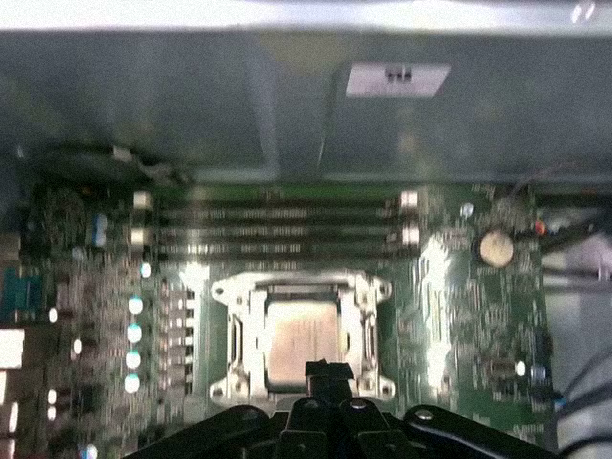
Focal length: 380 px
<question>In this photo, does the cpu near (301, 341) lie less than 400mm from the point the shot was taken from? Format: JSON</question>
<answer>{"estimate": true}</answer>
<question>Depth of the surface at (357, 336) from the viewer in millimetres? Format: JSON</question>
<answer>{"estimate_mm": 209}</answer>
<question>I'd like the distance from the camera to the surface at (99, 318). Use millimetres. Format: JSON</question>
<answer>{"estimate_mm": 211}</answer>
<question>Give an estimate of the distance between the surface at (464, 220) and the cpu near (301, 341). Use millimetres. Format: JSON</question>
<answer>{"estimate_mm": 116}</answer>
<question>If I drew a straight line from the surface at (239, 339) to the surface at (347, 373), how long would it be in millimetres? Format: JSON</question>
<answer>{"estimate_mm": 81}</answer>
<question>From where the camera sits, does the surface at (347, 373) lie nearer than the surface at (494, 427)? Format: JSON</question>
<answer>{"estimate": true}</answer>
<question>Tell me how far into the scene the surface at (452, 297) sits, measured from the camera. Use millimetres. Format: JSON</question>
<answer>{"estimate_mm": 217}</answer>
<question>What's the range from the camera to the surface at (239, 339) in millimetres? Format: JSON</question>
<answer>{"estimate_mm": 209}</answer>
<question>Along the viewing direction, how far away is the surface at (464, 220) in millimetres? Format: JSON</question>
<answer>{"estimate_mm": 219}</answer>
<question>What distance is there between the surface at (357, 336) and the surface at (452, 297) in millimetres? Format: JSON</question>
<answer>{"estimate_mm": 60}</answer>
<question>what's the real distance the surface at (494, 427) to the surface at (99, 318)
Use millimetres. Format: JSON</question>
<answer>{"estimate_mm": 234}</answer>
